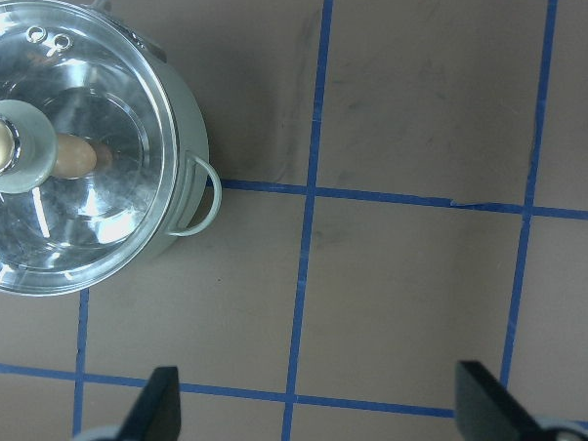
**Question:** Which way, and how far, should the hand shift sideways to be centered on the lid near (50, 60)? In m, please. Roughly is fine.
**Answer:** Probably 0.22 meters to the left.

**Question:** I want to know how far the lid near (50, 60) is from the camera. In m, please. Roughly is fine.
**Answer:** 0.41 meters from the camera.

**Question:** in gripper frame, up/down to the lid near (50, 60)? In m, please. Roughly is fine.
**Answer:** Roughly 0.17 meters up.

